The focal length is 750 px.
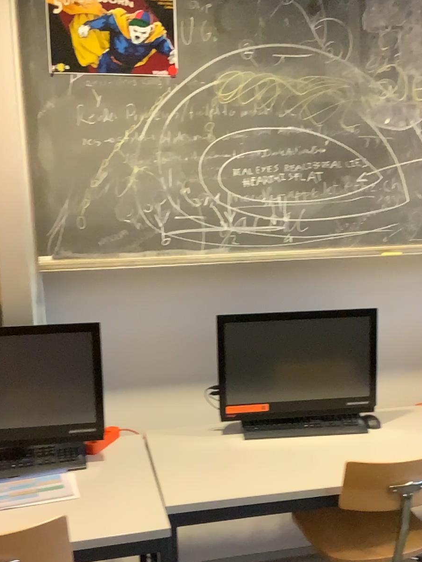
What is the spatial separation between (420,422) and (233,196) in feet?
3.51

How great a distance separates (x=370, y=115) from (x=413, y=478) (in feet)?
4.37

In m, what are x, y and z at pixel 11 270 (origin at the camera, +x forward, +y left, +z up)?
(2.58, 0.67, 0.03)

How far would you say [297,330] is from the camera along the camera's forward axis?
2627 millimetres

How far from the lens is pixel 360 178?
2769 mm

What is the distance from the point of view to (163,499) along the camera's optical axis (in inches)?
83.5

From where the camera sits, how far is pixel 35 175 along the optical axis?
2585 mm

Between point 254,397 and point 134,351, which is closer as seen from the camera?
point 254,397

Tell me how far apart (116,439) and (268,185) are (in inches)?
41.2

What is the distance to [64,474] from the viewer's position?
2329 millimetres

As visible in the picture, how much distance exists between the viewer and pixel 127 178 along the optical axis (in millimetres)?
2628

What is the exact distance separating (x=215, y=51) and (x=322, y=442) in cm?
138

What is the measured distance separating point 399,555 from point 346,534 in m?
0.18

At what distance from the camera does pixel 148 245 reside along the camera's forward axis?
2656 millimetres

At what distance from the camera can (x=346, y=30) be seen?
2.70m

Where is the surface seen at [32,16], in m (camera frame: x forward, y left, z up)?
(2.53, 0.58, 0.86)

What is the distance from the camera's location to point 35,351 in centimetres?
241

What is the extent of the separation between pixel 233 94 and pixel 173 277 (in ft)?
2.40

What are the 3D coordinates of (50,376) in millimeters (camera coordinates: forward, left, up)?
(2424, 512, -305)
